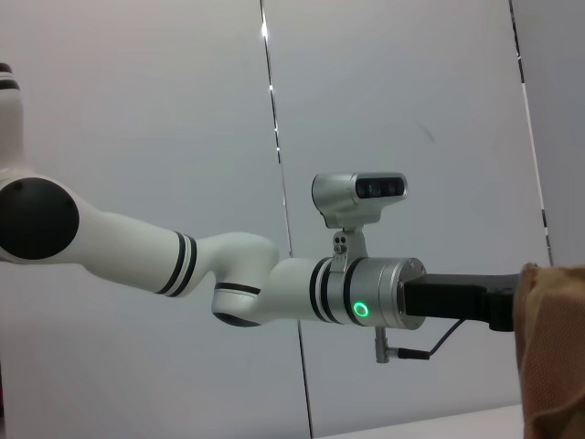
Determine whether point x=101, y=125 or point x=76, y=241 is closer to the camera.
Point x=76, y=241
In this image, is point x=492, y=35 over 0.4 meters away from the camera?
Yes
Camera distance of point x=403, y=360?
Approx. 0.851 meters
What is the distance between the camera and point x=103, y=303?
Approx. 0.794 meters
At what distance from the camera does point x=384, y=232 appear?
Approx. 0.859 meters
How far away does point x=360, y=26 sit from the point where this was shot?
Approx. 0.881 meters
